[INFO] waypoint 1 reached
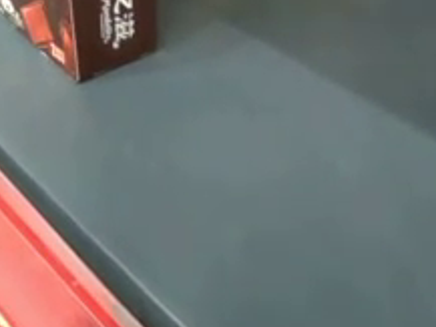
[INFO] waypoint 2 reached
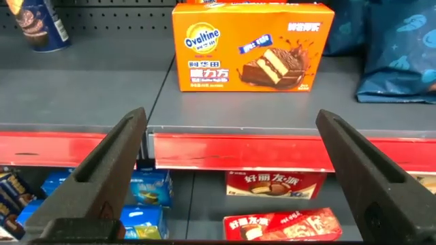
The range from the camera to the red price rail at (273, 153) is 249 millimetres.
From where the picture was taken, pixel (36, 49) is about 396 millimetres away.
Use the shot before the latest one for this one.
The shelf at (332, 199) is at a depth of 241 millimetres.
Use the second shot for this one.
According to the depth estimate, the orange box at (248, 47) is 265 millimetres from the camera.
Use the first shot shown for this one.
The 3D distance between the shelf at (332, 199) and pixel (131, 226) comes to 73 millimetres.
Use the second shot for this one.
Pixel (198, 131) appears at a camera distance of 252 millimetres.
